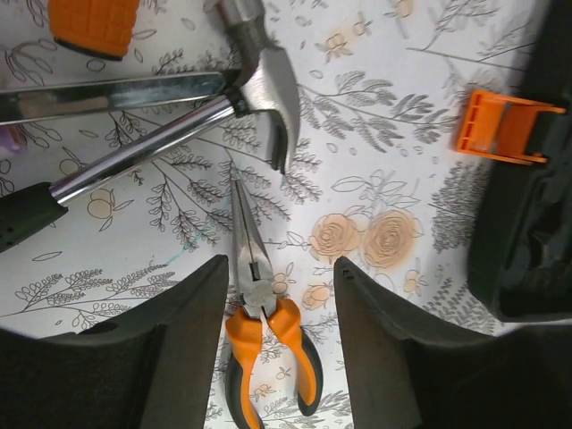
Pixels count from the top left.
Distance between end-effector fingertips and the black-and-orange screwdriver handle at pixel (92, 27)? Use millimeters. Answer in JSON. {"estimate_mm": 107}
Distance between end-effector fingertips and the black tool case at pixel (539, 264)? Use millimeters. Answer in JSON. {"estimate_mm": 219}
